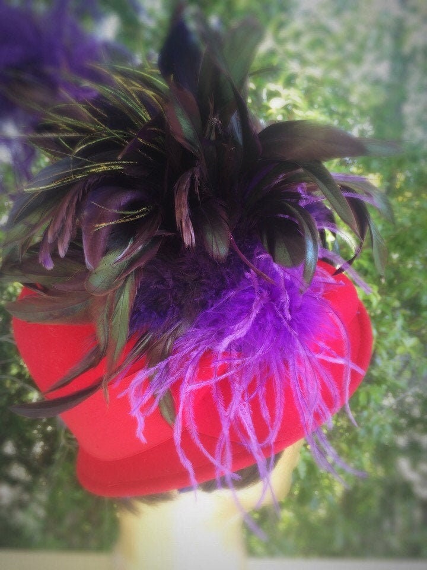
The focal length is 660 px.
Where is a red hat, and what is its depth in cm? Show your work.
Location: (158, 452)
Endpoints: (66, 422), (366, 369)
Size in pixels = √((366 - 66)² + (422 - 369)²) = 305 px
Actual size ≈ 23.2 cm
Depth = focal length × actual size / size in pixels = 660 × 23.2 / 305 = 50.2 cm
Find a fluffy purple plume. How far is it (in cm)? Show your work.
Location: (253, 363)
Endpoints: (141, 437), (335, 284)
Size in pixels = √((335 - 141)² + (437 - 284)²) = 247 px
Actual size ≈ 17.7 cm
Depth = focal length × actual size / size in pixels = 660 × 17.7 / 247 = 47.3 cm
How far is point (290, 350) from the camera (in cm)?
46.8
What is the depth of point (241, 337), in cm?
46.6
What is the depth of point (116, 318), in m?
0.457
